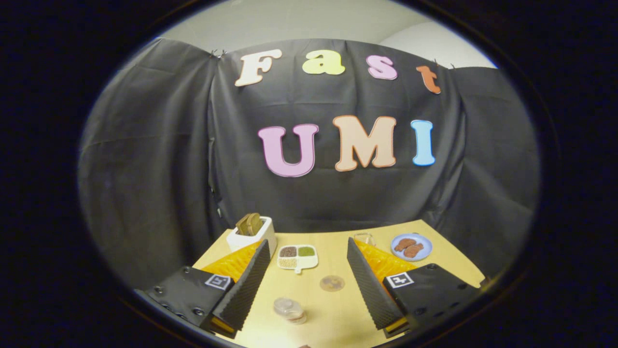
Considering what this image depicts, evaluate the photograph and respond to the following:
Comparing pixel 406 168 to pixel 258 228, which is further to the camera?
pixel 406 168

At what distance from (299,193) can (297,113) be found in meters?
0.471

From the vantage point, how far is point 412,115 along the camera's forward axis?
727mm

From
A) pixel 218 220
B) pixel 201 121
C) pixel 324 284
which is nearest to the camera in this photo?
pixel 324 284

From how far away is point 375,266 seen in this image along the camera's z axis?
3.54 inches

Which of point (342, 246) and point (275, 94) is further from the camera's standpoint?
point (275, 94)

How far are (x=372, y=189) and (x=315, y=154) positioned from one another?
1.224ft

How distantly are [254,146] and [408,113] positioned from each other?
90.1 centimetres

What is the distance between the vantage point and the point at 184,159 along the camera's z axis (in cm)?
61.1

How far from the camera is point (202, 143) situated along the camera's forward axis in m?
0.707

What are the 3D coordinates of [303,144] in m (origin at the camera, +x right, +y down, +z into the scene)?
(-0.048, -0.203, 0.761)

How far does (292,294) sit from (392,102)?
43.08 inches

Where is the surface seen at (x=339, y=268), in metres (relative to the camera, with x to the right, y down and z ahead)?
(0.094, 0.364, 0.482)

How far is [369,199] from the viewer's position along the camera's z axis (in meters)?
0.835

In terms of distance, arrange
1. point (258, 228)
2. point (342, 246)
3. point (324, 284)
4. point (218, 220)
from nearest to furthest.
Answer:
point (324, 284) → point (258, 228) → point (342, 246) → point (218, 220)

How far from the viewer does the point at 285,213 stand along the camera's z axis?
84.9 centimetres

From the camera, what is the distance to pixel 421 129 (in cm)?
74.7

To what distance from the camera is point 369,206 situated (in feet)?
2.767

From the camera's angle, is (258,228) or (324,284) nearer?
(324,284)

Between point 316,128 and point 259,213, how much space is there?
1.996 ft

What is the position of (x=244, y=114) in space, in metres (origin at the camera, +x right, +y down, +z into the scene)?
(-0.369, -0.407, 0.727)

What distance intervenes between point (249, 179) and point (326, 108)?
58.1 cm

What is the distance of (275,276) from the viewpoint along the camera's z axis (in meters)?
0.440
